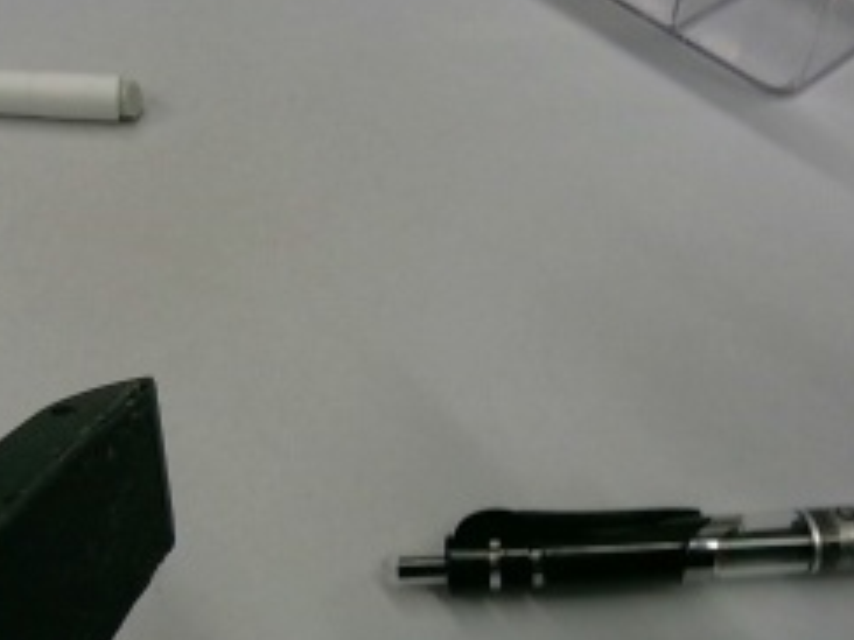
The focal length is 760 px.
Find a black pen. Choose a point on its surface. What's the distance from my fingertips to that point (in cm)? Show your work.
Where the fingertips would meet: at (524, 393), depth ~ 11.2 cm
Black pen: at (512, 550), depth ~ 13.8 cm
Ahead = object depth - fingertip depth = 13.8 - 11.2 = 2.6 cm
Right of the fingertips ~ 0.0 cm
Down from the fingertips ~ 3.0 cm
Distance = sqrt(ahead**2 + right**2 + down**2) = sqrt(2.6**2 + 0.0**2 + 3.0**2) = 4.0 cm
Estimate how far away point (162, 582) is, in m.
0.144
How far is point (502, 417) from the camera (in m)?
0.163
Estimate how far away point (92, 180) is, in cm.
20.7
